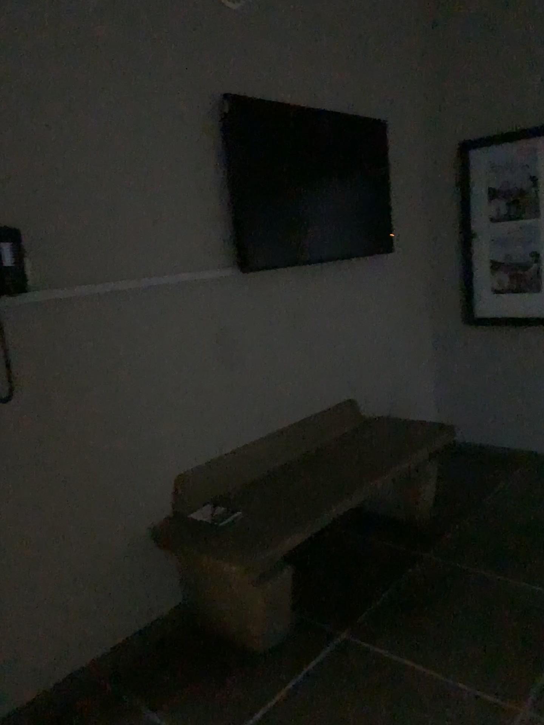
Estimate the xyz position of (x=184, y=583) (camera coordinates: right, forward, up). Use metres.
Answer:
(-0.36, 2.50, -0.95)

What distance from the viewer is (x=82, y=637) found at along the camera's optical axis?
2.18 metres

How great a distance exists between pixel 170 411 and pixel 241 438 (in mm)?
446

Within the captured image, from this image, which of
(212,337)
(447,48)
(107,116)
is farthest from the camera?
(447,48)

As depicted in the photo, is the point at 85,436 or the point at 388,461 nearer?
the point at 85,436

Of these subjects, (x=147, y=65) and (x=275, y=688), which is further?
(x=147, y=65)

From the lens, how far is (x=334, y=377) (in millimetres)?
3297

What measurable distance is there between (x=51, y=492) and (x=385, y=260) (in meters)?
2.40

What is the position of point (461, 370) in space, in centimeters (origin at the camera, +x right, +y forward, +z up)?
(127, 400, -11)

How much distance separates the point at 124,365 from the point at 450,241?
249cm

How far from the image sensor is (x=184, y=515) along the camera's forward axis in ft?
7.86

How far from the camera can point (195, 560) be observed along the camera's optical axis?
2.41 m

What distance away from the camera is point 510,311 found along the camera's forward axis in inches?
148

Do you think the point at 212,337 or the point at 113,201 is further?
the point at 212,337

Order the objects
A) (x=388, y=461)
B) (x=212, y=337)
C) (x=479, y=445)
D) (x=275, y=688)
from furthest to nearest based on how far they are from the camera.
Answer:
(x=479, y=445) → (x=388, y=461) → (x=212, y=337) → (x=275, y=688)

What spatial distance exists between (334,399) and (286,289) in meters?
0.72

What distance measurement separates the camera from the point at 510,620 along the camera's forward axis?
229 cm

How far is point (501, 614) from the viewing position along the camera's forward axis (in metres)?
2.33

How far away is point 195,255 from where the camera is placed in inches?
98.8

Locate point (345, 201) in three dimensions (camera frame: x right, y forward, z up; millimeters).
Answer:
(393, 3154, 805)

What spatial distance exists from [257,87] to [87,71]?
897 millimetres

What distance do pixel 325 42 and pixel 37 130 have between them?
69.9 inches

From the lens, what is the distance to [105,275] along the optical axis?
2188mm
